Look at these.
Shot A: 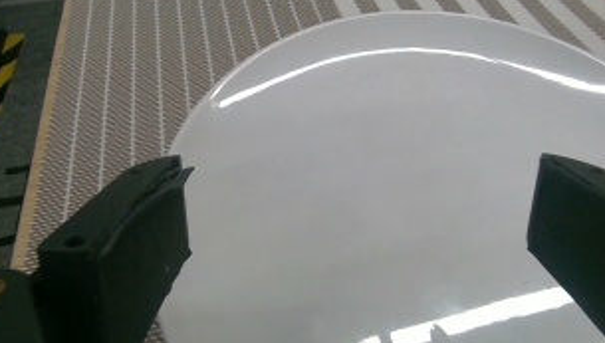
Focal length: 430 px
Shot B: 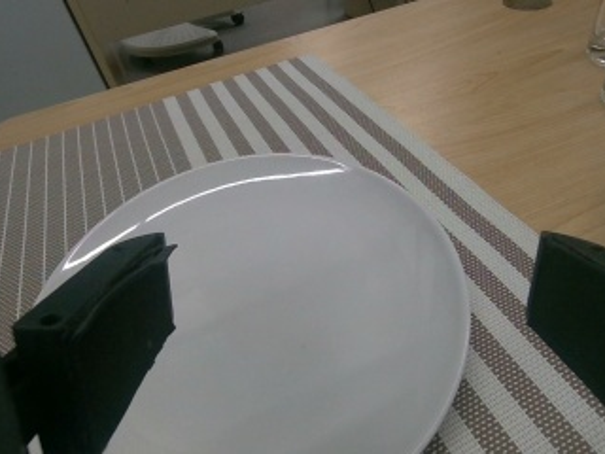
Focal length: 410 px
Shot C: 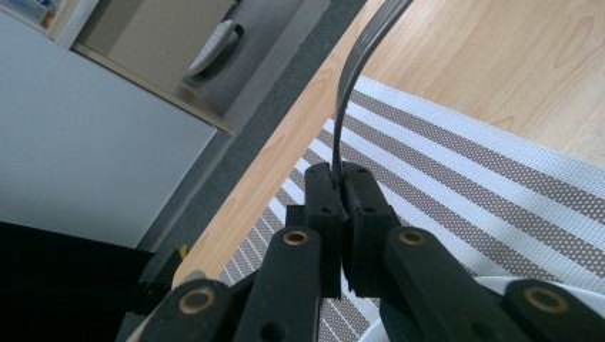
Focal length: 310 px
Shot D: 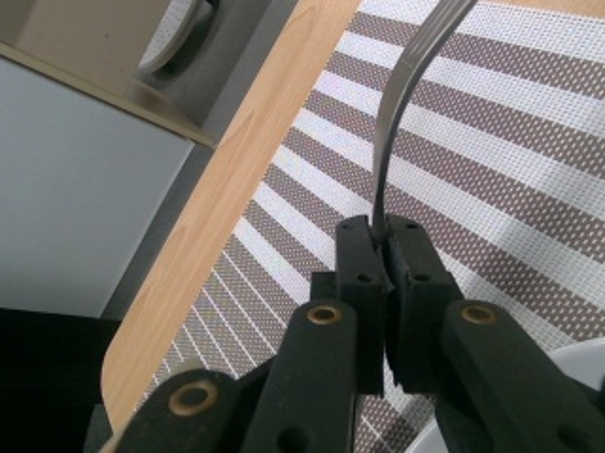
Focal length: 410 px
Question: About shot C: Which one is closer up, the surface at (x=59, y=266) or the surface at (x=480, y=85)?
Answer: the surface at (x=480, y=85)

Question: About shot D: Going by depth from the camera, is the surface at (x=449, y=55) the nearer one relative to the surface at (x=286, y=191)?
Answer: yep

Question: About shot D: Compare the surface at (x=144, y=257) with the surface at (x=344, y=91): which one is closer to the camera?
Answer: the surface at (x=344, y=91)

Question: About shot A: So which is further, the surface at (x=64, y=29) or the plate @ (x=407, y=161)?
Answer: the surface at (x=64, y=29)

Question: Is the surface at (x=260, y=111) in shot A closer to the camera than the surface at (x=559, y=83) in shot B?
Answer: yep

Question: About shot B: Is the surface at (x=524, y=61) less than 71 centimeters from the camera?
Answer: yep

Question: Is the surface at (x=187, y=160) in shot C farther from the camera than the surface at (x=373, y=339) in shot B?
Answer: yep

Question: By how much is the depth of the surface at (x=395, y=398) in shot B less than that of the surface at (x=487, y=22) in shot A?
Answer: 4.3 centimeters

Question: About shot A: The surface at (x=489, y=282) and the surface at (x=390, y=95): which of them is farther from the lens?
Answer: the surface at (x=390, y=95)

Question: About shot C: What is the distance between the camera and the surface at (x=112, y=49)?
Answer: approximately 106.6 centimeters

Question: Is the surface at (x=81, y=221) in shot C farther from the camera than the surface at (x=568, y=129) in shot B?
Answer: yep

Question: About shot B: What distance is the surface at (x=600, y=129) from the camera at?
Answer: approximately 27.0 centimeters

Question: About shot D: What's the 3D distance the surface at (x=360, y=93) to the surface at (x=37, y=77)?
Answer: approximately 112.9 centimeters

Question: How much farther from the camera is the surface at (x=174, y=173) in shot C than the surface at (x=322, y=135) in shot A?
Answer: 122.9 centimeters

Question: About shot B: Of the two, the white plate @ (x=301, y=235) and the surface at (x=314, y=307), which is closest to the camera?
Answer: the surface at (x=314, y=307)

